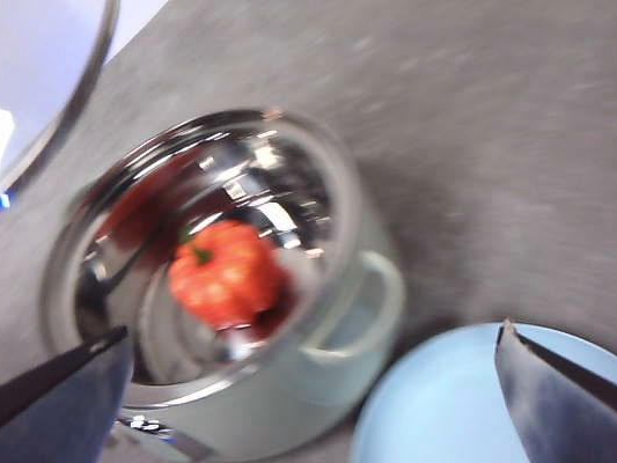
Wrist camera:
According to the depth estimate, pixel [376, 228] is 34.8 cm from the camera.
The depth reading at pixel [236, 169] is 42.8 cm.
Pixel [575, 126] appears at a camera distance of 45.2 cm.
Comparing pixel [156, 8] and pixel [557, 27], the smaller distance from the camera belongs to pixel [557, 27].
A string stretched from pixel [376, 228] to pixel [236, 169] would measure 14.0 cm.
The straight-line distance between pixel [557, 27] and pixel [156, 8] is 72.6 cm.
